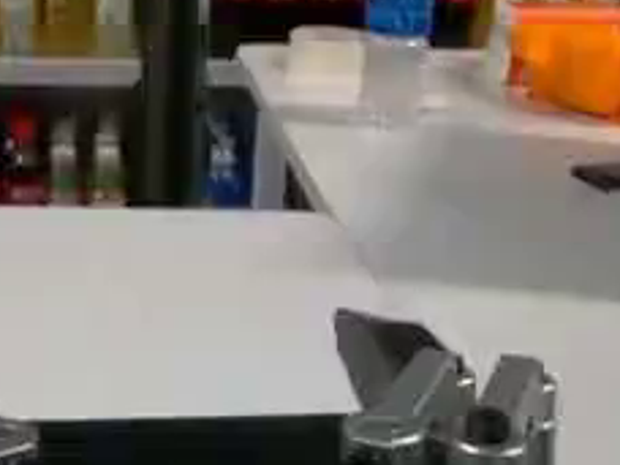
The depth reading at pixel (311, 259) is 623 millimetres.
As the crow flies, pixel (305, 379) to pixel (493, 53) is 788 millimetres.
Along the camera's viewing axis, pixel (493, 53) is 1177 millimetres out.
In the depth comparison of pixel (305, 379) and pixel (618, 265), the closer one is pixel (305, 379).
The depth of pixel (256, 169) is 1276 millimetres.
